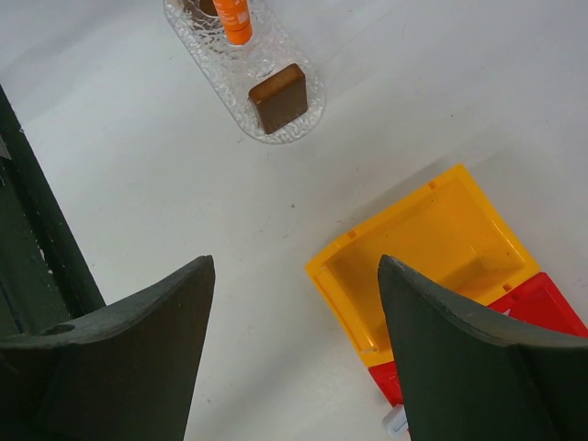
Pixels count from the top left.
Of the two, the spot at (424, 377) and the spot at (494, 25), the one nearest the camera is the spot at (424, 377).
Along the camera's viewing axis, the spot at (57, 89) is 472 mm out.
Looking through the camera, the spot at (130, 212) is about 435 mm away.
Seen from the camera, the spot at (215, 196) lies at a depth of 430 mm.
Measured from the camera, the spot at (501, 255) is 342 mm away.
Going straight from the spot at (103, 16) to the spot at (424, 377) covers 588 mm.
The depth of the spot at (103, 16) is 486 mm.
